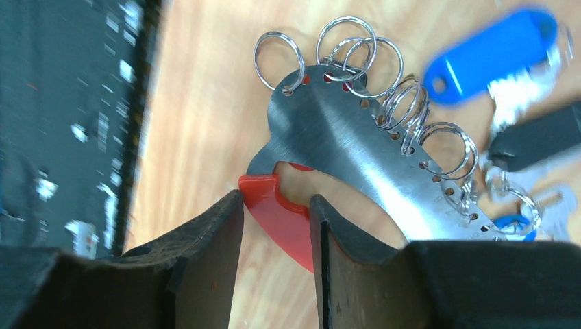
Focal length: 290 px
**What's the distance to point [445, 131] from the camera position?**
About 13.1 cm from the camera.

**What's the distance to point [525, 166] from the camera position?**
About 13.0 cm from the camera.

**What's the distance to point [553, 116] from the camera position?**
About 12.2 cm from the camera.

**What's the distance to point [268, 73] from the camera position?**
About 12.5 cm from the camera.

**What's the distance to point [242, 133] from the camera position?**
About 13.8 cm from the camera.

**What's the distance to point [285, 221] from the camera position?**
About 15.1 cm from the camera.

